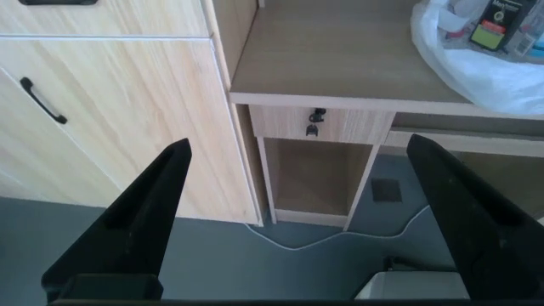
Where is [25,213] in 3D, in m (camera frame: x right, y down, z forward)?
(-1.076, 0.249, 1.211)

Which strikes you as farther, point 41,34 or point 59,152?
point 59,152

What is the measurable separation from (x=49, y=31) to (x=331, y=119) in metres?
0.51

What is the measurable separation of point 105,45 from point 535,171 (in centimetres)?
114.2

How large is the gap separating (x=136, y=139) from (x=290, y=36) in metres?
0.43

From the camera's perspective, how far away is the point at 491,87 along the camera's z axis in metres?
0.44

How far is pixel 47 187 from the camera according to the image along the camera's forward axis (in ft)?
3.19

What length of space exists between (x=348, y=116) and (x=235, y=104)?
8.79 inches

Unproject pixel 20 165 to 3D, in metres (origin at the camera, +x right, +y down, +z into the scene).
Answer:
(-0.777, 0.026, 0.860)

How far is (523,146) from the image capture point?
1.822 feet

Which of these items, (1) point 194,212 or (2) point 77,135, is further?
(1) point 194,212

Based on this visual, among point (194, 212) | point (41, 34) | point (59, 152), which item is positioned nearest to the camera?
point (41, 34)

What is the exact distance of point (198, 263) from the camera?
1028mm

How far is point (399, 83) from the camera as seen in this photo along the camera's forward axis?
19.97 inches

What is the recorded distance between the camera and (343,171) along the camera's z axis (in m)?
1.05

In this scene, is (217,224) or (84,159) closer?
(84,159)

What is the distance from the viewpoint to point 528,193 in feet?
2.64

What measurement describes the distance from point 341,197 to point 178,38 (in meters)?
0.77

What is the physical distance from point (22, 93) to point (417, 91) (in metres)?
0.78

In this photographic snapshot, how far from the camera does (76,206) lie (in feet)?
3.98

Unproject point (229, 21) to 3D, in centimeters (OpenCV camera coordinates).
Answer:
(-7.2, -23.9, 48.8)

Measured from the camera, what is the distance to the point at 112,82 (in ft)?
1.71

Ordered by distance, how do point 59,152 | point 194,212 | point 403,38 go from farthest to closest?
point 194,212, point 59,152, point 403,38
